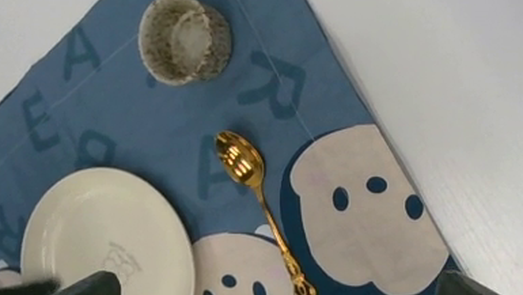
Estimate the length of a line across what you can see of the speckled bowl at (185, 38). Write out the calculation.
Physical size ≈ 7.8 cm
Edges: (139, 38), (230, 38)
Apparent size = 230 - 139 = 91 px
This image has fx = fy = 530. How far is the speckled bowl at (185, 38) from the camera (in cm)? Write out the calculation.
Depth = focal length * physical size / apparent size = 530 * 7.8 / 91 = 45.4 cm
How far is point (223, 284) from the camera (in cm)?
48.8
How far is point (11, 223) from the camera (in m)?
0.605
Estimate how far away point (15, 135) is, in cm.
57.9
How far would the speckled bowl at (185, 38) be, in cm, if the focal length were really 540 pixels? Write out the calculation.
Depth = focal length * physical size / apparent size = 540 * 7.8 / 91 = 46.3 cm
